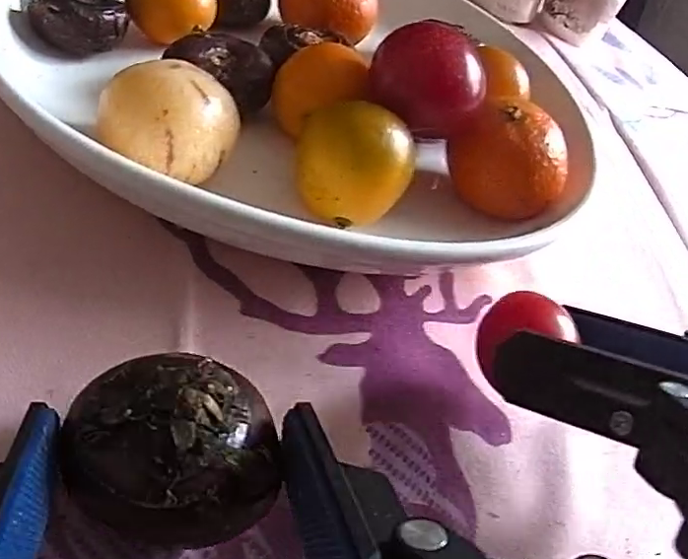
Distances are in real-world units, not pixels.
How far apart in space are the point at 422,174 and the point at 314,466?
0.482 feet

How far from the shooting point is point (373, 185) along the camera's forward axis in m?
0.172

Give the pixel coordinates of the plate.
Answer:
(20, 71)

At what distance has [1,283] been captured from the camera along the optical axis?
14.4cm

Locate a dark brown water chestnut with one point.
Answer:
(174,448)

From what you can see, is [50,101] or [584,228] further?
[584,228]

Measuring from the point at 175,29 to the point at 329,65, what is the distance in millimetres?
75

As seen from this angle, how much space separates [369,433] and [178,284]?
0.067 metres

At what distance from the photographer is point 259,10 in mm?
254

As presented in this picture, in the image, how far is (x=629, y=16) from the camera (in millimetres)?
1372

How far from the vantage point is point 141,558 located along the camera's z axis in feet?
0.379

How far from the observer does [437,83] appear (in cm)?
17.9

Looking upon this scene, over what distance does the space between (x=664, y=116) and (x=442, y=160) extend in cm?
25.7

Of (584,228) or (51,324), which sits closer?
(51,324)

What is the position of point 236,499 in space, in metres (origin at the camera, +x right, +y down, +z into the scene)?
(-0.018, 0.041, 0.106)

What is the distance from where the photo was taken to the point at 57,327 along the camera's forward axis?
14.3cm

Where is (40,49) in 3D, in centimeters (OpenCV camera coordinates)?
(-11.2, -9.0, 19.9)

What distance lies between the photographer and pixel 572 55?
403 mm
